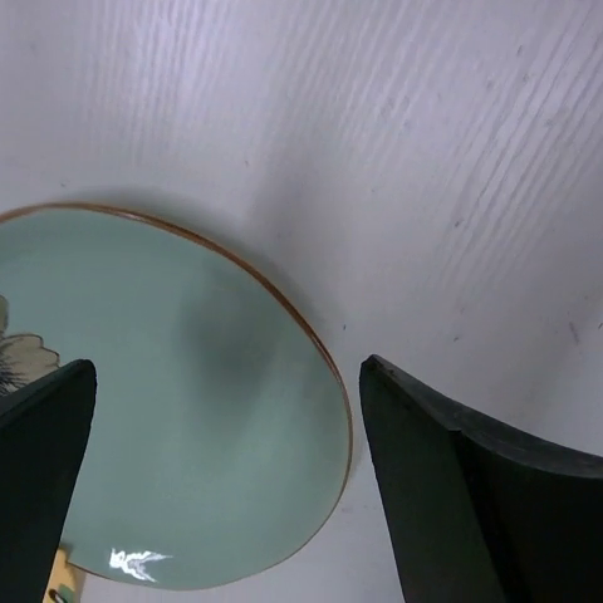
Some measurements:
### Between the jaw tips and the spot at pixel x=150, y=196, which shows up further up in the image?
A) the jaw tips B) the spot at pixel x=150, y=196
B)

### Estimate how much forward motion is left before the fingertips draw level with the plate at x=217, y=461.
0.6 inches.

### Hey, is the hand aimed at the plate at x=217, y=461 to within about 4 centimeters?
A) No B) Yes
A)

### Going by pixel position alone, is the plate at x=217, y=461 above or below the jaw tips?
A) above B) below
B)

